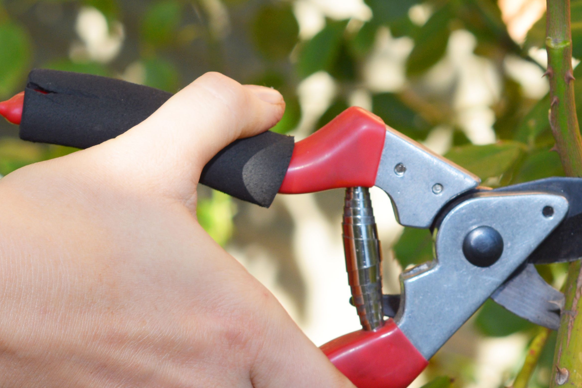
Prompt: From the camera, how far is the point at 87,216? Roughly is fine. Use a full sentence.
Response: Seen from the camera, the point at 87,216 lies at a depth of 33 cm.

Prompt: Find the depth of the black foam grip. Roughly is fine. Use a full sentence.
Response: The estimated depth of the black foam grip from the camera is 35 cm.

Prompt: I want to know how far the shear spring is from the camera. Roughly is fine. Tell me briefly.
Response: The scene depth at the shear spring is 37 cm.

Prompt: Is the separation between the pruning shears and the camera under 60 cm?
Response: Yes.

